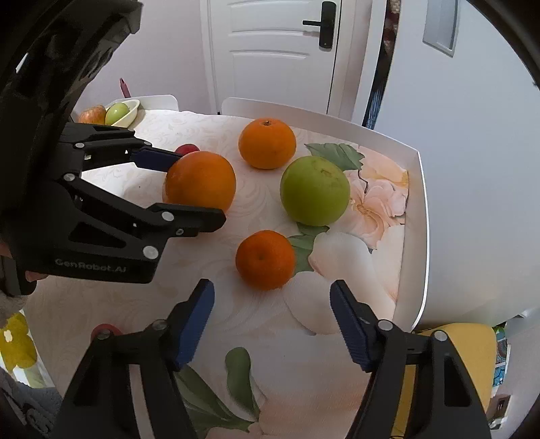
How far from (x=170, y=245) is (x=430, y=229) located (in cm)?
43.8

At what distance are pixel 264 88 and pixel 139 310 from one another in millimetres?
1261

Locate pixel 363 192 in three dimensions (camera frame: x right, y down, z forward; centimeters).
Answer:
(9.1, -3.6, 18.6)

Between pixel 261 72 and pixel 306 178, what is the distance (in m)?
1.181

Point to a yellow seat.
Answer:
(473, 351)

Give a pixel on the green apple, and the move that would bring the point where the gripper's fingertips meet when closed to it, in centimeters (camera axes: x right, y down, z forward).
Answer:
[315, 191], offset (2.8, -6.2, 0.1)

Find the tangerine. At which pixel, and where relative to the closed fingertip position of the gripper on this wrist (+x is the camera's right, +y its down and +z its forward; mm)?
(266, 260), offset (-4, -20, -15)

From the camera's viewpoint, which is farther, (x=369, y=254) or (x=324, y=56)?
(x=324, y=56)

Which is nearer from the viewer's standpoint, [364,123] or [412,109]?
[412,109]

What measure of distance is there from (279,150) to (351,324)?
0.155 m

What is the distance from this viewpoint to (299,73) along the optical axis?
85.1 cm

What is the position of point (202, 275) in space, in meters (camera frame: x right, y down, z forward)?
(-0.048, 0.032, 0.138)

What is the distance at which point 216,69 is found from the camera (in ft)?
3.259

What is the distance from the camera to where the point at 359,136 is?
0.681ft

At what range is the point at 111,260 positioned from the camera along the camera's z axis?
6.5 cm

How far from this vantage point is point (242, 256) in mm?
120

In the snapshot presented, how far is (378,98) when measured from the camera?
0.716 feet

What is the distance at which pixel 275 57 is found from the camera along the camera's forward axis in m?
0.825

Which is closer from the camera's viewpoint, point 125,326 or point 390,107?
point 125,326

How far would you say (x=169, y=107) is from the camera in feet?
0.991
